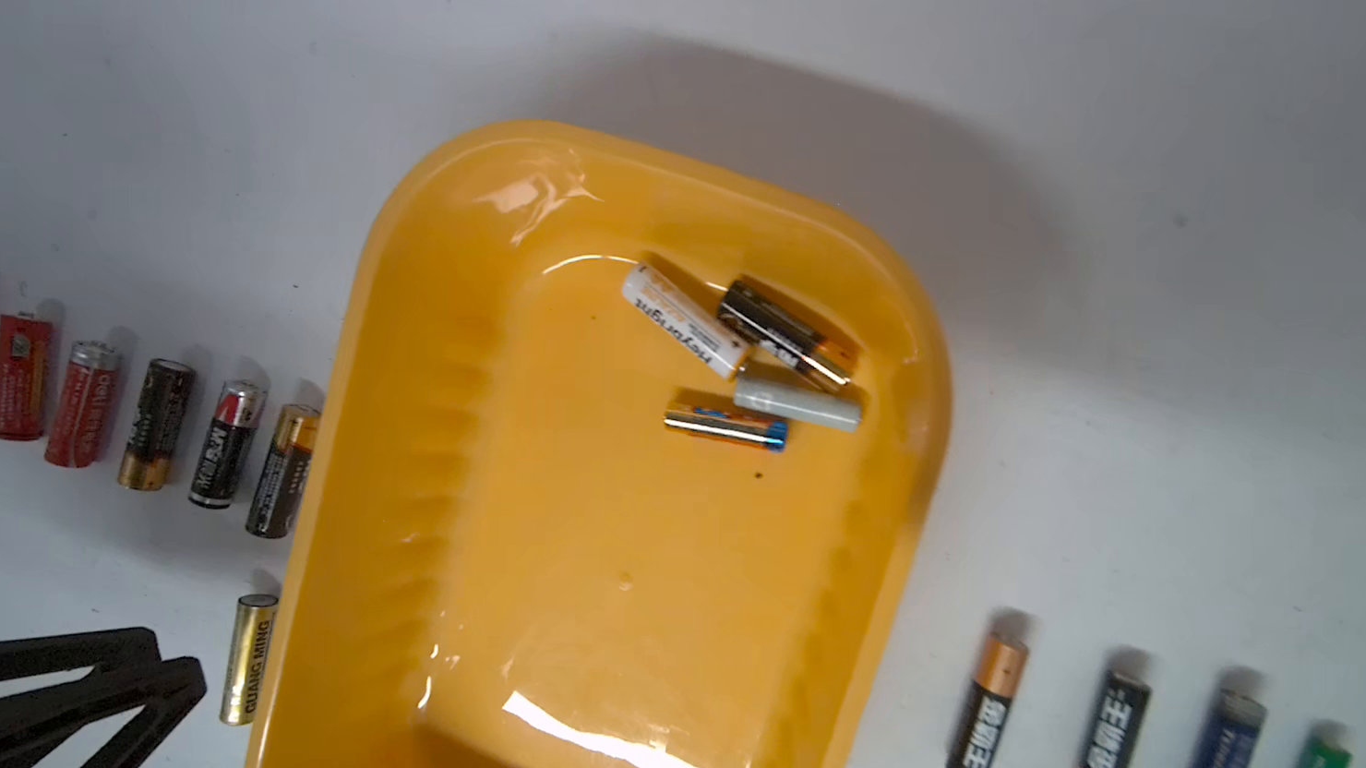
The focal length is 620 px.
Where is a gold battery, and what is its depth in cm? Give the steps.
Location: (252, 635)
Endpoints: (232, 725), (259, 594)
Span in pixels = √((259 − 232)² + (725 − 594)²) = 134 px
True span ≈ 5.0 cm
Depth = focal length × true span / span in pixels = 620 × 5.0 / 134 = 23.1 cm
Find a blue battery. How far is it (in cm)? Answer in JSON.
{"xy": [1236, 716], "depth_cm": 19.9}
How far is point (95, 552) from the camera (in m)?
0.259
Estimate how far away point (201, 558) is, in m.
0.253
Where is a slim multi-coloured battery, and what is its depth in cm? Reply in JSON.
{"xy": [1323, 762], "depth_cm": 20.0}
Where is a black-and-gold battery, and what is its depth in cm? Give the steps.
Location: (165, 390)
Endpoints: (138, 490), (174, 361)
Span in pixels = √((174 − 138)² + (490 − 361)²) = 134 px
True span ≈ 5.0 cm
Depth = focal length × true span / span in pixels = 620 × 5.0 / 134 = 23.1 cm
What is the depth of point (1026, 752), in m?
0.218
